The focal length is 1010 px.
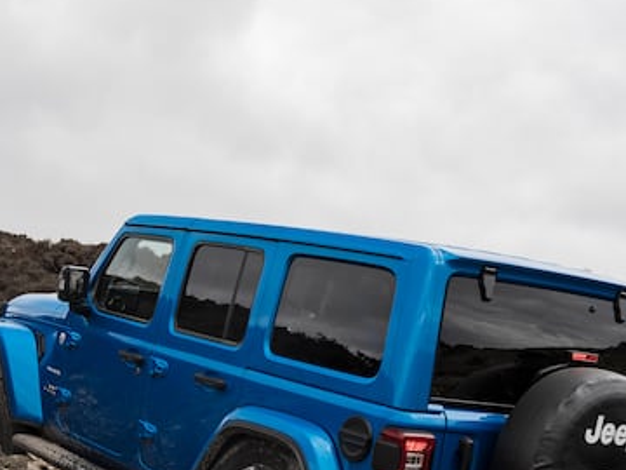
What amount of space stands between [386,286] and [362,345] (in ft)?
0.94

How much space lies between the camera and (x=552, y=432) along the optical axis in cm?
412

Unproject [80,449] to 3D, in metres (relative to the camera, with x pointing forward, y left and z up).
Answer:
(6.42, 1.51, -1.40)

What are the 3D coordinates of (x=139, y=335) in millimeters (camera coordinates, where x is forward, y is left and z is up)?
(5981, 1037, -599)

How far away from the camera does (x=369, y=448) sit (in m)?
4.27

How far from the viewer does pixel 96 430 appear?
20.4ft

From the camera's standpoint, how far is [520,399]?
4382mm

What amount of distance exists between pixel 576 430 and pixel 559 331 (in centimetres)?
71

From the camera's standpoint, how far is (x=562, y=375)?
436cm

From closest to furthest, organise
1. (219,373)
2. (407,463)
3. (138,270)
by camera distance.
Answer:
(407,463), (219,373), (138,270)

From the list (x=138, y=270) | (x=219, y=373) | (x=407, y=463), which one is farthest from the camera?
(x=138, y=270)

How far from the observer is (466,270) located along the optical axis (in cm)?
449

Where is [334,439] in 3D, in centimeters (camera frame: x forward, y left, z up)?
(445, -10, -91)

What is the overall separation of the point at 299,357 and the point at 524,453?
1195 millimetres

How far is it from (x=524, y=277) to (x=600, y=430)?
795mm

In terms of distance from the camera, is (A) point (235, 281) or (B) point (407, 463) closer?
(B) point (407, 463)

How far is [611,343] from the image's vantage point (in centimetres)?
500

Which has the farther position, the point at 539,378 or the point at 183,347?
the point at 183,347

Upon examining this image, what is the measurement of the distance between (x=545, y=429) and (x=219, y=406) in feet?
5.72

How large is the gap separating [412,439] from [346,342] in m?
0.64

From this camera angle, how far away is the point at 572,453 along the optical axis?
4145 millimetres

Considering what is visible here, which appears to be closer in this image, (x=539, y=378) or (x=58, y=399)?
(x=539, y=378)

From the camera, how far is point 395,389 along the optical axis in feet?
14.0
